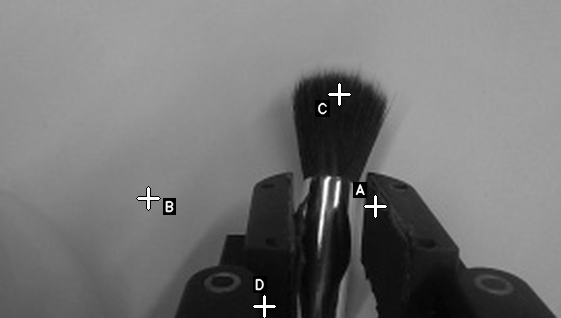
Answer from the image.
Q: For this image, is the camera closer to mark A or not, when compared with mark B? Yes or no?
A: Yes
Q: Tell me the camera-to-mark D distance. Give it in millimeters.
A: 73
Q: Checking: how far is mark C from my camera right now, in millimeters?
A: 99
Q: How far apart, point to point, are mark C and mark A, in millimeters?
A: 26
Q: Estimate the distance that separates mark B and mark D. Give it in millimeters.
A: 70
